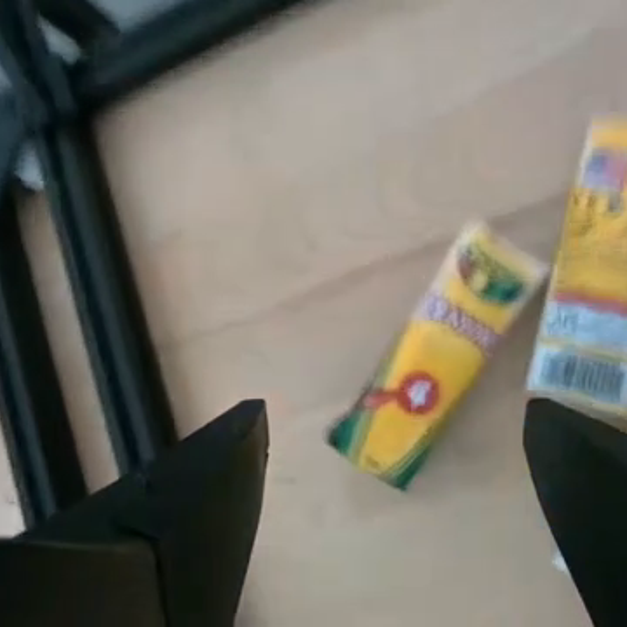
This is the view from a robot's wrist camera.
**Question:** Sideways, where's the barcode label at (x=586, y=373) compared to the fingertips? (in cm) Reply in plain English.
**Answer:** Seen from the wrist camera, the barcode label at (x=586, y=373) is offset from the fingertips by 6.7 centimetres right.

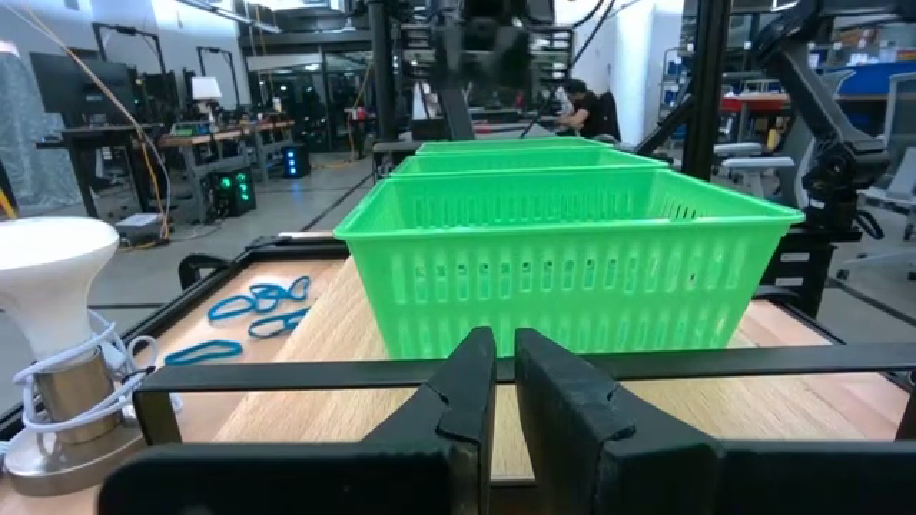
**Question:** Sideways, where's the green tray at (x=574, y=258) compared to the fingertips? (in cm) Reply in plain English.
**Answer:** Seen from the wrist camera, the green tray at (x=574, y=258) is offset from the fingertips by 4.4 centimetres right.

